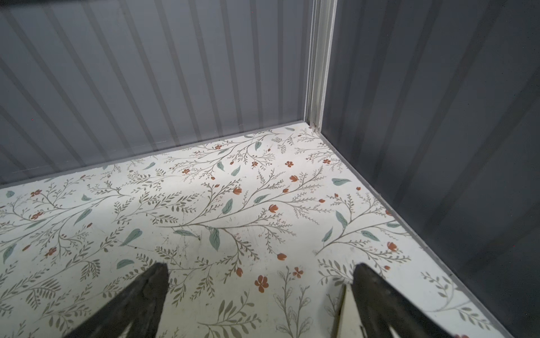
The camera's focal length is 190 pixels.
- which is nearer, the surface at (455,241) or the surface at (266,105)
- The surface at (455,241).
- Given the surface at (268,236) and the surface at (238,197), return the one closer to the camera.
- The surface at (268,236).
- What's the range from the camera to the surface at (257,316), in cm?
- Roughly 20.6 centimetres.
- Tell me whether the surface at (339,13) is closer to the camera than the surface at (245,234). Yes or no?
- No.
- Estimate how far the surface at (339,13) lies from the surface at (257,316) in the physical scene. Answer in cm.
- Roughly 49.7 centimetres.
